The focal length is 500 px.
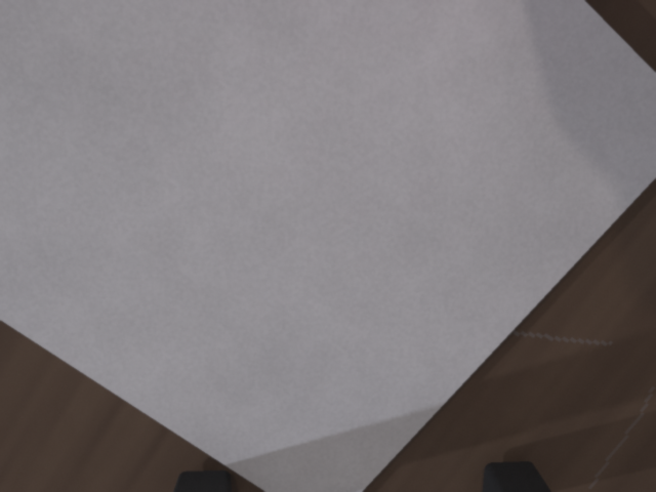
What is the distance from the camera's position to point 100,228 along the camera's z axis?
0.285ft

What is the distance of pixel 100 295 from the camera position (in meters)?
0.090

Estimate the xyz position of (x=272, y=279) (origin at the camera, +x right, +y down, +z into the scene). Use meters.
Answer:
(-0.010, 0.006, 0.090)

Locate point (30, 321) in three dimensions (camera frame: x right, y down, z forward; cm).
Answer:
(-5.3, 1.3, 9.0)

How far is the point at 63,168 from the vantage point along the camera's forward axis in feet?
0.276

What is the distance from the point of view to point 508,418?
0.341 feet

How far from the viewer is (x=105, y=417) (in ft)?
0.327

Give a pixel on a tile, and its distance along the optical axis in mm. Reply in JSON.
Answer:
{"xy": [303, 205], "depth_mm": 87}

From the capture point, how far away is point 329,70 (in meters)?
0.082

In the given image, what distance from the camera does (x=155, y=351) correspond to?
9.2 centimetres

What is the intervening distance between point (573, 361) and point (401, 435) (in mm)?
38

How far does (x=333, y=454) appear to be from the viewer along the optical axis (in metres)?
0.099
